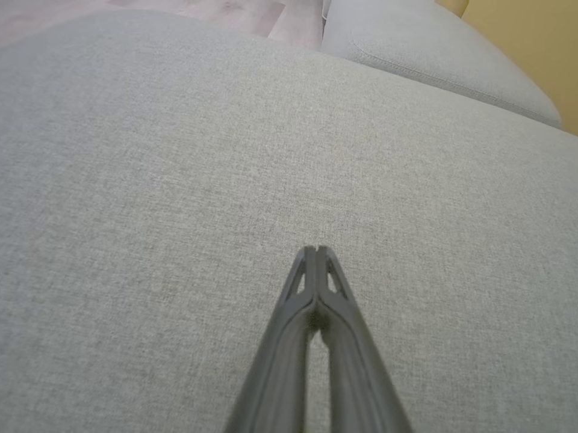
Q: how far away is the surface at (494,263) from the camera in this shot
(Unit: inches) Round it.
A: 7 in
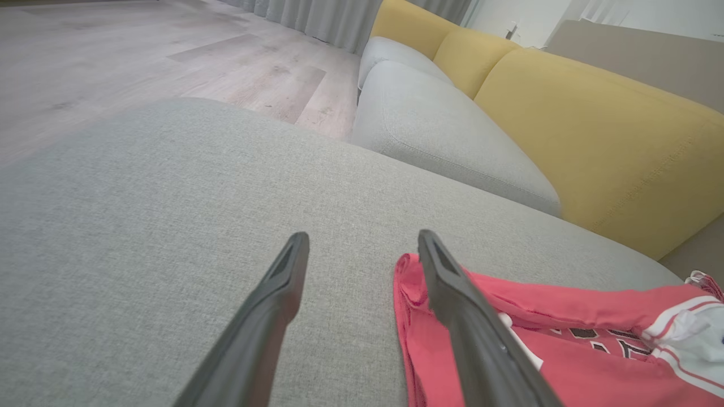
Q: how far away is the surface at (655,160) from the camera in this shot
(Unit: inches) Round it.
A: 24 in
